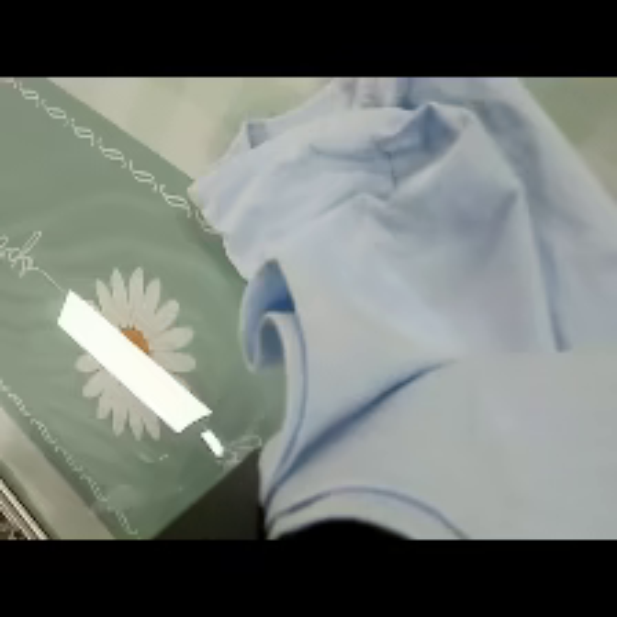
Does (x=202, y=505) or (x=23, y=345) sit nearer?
(x=202, y=505)

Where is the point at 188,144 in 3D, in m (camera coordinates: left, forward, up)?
(0.054, 0.428, 0.134)

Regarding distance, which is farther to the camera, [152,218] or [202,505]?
[152,218]

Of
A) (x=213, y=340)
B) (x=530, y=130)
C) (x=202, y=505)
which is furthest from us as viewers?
(x=213, y=340)

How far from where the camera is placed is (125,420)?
19.19 inches

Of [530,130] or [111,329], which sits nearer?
[530,130]

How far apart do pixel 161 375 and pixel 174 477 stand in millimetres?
76

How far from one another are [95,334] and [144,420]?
0.079 metres

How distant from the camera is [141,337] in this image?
0.468 m

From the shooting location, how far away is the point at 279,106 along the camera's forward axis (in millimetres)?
383

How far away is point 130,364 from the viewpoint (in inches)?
18.80

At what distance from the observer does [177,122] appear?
43.1 cm

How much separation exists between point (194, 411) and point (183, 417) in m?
0.012

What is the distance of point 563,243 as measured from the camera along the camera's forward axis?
0.974 ft

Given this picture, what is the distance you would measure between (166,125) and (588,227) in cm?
27.9

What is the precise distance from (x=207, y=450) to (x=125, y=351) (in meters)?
0.102

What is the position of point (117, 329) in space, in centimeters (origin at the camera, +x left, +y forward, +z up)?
(11.5, 48.2, 1.0)

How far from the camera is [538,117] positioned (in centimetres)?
29.7

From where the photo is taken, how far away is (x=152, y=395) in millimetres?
470

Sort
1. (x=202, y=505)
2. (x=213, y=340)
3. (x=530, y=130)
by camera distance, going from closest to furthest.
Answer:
(x=202, y=505) < (x=530, y=130) < (x=213, y=340)

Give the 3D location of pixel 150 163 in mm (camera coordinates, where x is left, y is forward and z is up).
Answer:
(83, 447, 127)

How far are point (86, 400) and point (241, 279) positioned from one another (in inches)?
7.20

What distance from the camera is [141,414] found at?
0.477m
